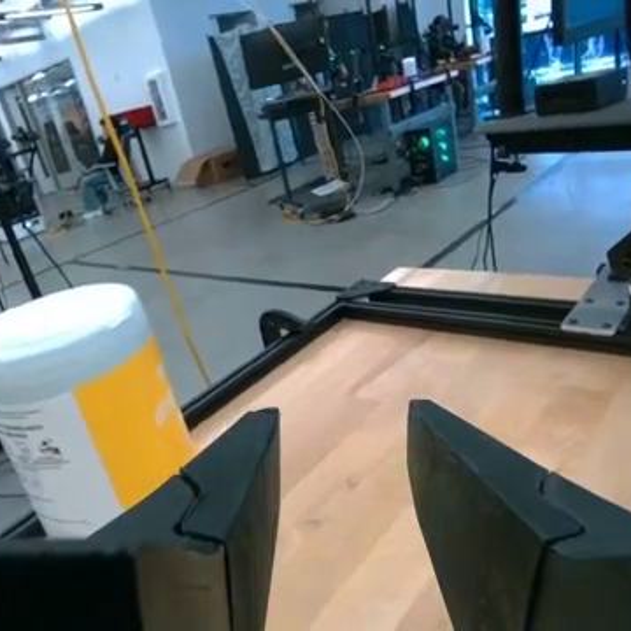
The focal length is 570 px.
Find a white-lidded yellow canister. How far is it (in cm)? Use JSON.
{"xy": [62, 358], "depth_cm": 29.9}
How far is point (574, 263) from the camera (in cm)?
266.2
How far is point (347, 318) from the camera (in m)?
0.755
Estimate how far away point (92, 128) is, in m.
5.796
